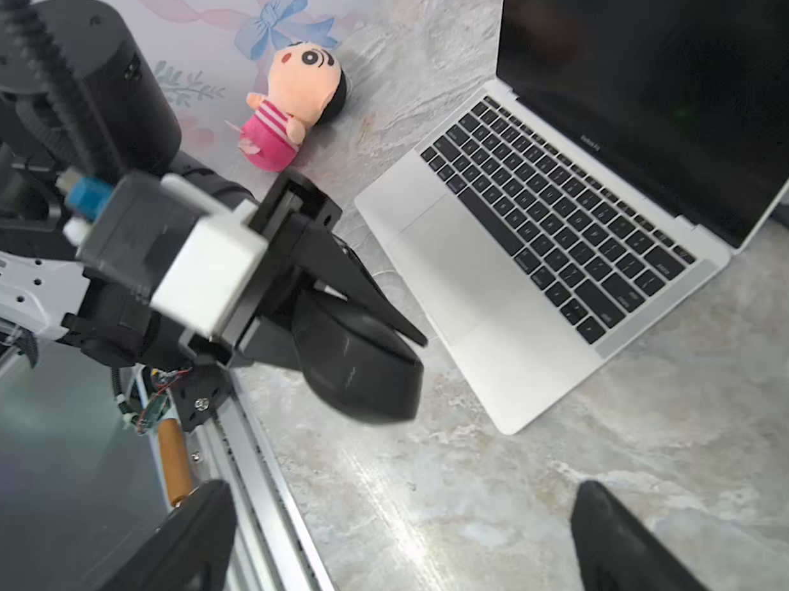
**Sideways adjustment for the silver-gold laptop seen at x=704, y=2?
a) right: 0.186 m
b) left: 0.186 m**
a)

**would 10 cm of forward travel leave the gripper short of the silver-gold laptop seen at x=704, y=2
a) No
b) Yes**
b)

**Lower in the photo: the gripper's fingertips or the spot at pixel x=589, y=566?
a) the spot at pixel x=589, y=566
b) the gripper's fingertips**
a)

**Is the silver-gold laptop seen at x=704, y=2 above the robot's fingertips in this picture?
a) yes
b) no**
a)

